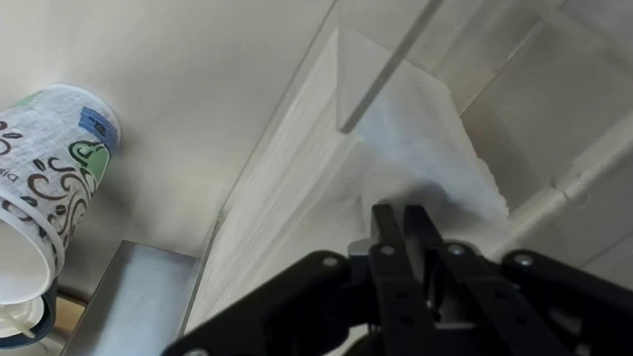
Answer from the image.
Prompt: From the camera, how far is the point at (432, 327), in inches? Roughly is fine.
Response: 3 inches

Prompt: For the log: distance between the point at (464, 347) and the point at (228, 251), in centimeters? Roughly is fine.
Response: 18 centimeters

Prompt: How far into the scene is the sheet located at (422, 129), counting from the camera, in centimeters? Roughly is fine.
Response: 17 centimeters

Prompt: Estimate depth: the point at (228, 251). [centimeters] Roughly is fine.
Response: 25 centimeters

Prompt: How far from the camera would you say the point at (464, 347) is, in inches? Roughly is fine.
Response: 3 inches

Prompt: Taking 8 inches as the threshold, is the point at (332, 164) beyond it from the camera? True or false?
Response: false

